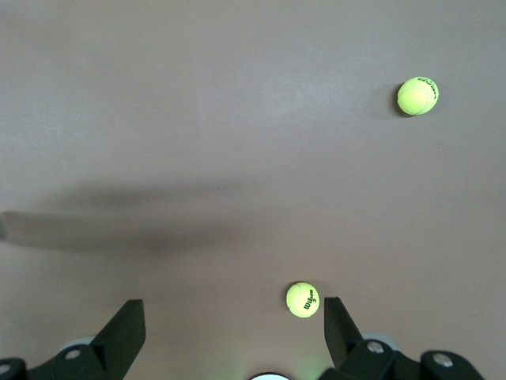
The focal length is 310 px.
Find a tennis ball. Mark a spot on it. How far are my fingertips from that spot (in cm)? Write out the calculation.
Where the fingertips would meet: pixel (234, 302), depth ≈ 16.4 cm
Tennis ball: pixel (419, 94), depth ≈ 53.3 cm
Ahead = object depth − fingertip depth = 53.3 − 16.4 = 36.9 cm
Right of the fingertips ≈ 30.0 cm
Down from the fingertips ≈ -22.9 cm
Straight-line distance = √(ahead² + right² + down²) = √(36.9² + 30.0² + (-22.9)²) = 52.8 cm
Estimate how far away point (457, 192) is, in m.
0.622
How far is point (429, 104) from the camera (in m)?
0.537
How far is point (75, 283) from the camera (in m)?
0.674
